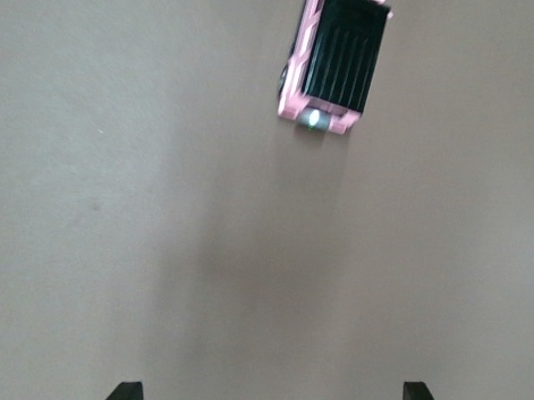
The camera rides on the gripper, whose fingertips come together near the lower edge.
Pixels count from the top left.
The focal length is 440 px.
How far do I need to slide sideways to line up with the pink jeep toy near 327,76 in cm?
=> right: 2.6
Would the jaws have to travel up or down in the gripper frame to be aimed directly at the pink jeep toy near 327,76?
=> up
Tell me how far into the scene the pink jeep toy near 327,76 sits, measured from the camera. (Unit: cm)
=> 27.0
